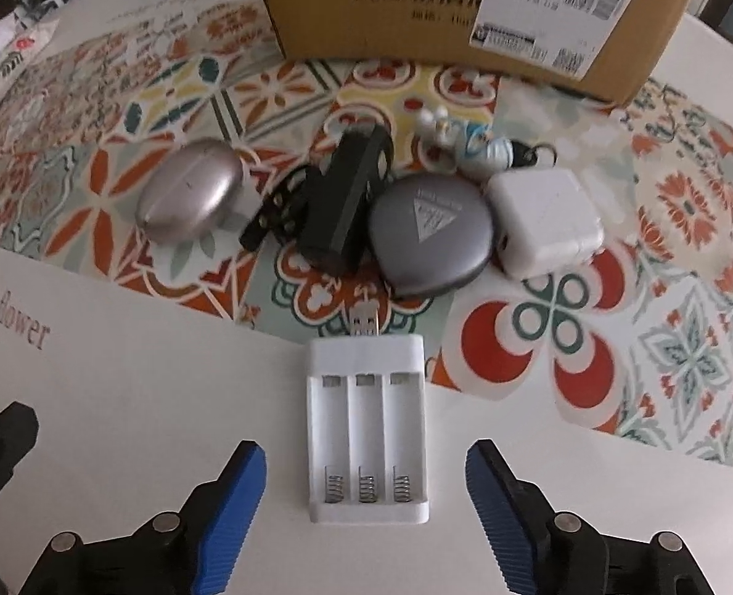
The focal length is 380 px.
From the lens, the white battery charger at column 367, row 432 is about 15 centimetres away.
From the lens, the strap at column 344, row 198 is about 15 centimetres away.
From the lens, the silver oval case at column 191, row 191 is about 16 centimetres away.
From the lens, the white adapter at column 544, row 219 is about 14 centimetres away.
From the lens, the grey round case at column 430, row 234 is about 14 centimetres away.
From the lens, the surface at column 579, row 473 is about 14 centimetres away.
